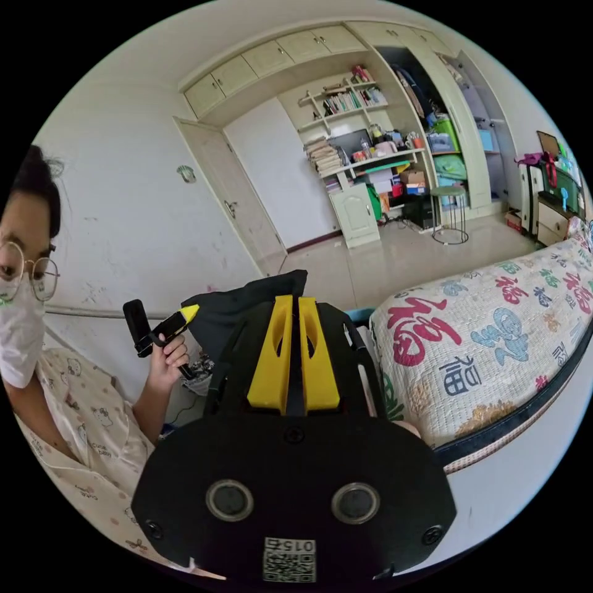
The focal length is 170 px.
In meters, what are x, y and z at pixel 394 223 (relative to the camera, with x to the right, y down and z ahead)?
(1.505, -1.163, 2.261)

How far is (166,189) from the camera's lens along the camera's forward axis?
0.972 m

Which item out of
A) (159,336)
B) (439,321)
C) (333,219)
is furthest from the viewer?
(333,219)

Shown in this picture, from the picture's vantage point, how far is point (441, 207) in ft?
5.057

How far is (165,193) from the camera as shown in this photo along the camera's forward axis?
0.970 meters

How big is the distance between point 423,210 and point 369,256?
0.951 metres

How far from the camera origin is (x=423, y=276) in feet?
4.163

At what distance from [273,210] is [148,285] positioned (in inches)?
91.13

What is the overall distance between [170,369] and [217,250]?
1358 mm

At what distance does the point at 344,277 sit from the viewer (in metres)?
1.756

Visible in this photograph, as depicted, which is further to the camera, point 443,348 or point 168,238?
point 168,238

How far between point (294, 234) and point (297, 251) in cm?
29.3

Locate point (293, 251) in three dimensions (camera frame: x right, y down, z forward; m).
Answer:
(-0.037, -0.857, 2.994)

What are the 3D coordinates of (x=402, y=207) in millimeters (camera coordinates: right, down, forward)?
(1601, -1383, 2111)

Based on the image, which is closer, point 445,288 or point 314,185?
point 445,288

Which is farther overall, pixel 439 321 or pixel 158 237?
pixel 158 237

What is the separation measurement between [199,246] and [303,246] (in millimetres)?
1967

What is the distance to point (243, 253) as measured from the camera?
1.810 metres

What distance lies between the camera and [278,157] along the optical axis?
2.093 m

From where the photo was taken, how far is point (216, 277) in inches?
53.83

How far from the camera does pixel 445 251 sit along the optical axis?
1.350m

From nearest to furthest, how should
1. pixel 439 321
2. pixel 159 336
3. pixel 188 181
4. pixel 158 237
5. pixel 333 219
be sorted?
pixel 159 336
pixel 439 321
pixel 158 237
pixel 188 181
pixel 333 219

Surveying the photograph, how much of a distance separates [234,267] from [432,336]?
163.0cm
